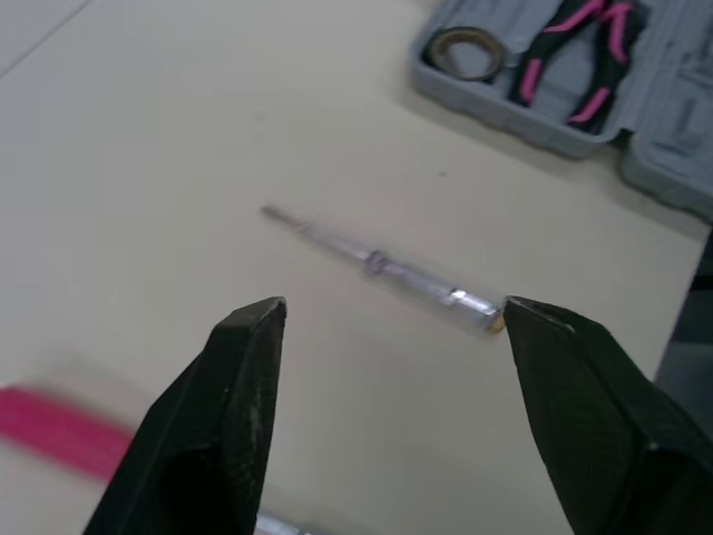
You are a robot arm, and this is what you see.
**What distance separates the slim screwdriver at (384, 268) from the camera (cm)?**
21.7cm.

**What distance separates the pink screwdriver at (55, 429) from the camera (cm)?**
17.4cm.

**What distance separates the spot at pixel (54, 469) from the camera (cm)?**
17.9cm.

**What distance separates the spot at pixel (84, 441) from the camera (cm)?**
17.2cm.

